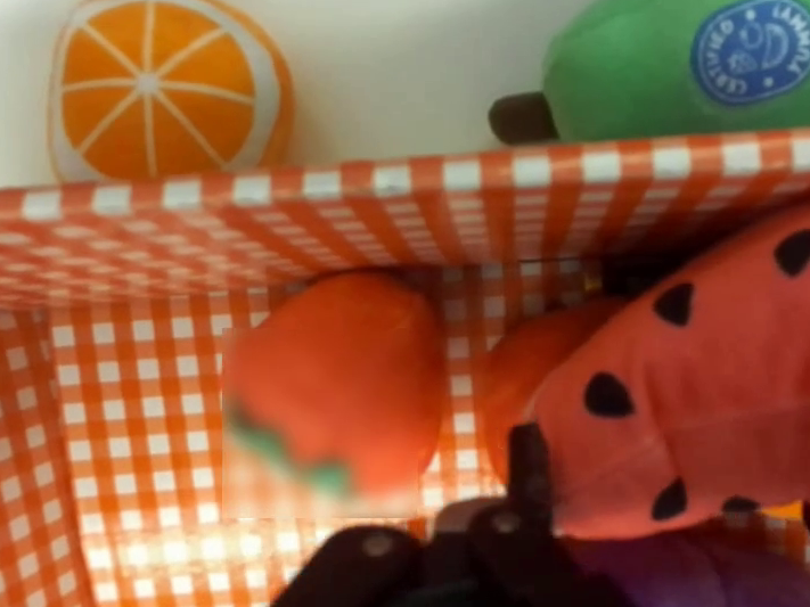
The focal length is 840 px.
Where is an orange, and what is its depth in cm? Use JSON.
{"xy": [169, 73], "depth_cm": 17.8}
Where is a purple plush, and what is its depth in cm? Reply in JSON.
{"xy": [726, 597], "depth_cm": 19.2}
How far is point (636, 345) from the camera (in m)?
0.138
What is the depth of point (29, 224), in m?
0.127
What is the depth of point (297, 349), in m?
0.186
